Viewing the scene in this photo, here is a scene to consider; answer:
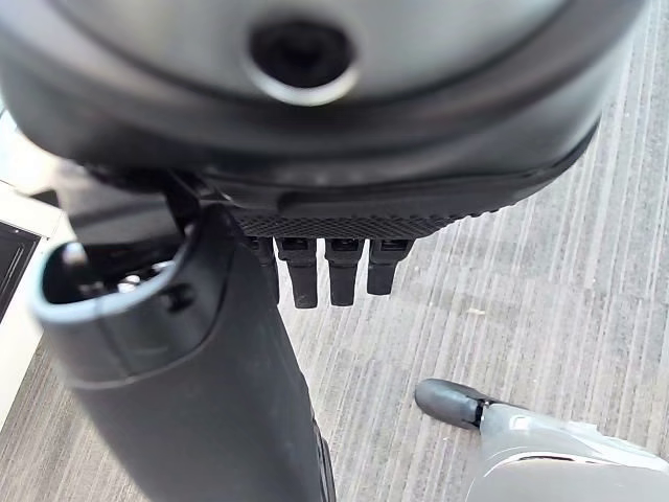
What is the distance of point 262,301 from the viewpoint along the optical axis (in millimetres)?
72

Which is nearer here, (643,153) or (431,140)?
(431,140)

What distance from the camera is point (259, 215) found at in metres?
0.077

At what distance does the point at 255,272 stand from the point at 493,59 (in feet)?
0.188

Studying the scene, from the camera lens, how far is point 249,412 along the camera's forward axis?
0.068 metres

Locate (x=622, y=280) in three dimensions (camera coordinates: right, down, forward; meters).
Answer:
(0.517, 0.033, 0.567)

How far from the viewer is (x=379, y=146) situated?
0.054 metres

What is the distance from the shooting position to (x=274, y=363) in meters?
0.075

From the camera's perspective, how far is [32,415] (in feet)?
3.721

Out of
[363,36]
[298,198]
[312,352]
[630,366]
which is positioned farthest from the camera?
[312,352]

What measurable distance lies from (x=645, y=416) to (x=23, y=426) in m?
1.777

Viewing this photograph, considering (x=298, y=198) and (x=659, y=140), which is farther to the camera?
(x=659, y=140)

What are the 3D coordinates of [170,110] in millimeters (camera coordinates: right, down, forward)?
(-25, -23, 47)

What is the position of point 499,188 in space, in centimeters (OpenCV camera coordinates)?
(3.4, -1.5, 6.5)

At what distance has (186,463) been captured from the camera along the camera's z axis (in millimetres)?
65

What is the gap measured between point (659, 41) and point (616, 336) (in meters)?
0.600

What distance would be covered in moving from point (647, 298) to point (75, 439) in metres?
1.548

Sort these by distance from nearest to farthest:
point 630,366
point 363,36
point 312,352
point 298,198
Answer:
point 363,36, point 298,198, point 630,366, point 312,352

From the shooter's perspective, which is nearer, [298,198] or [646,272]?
[298,198]

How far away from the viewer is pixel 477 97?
0.049 metres

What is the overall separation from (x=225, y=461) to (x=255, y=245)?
6.7 centimetres

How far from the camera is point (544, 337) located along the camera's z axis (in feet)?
1.951
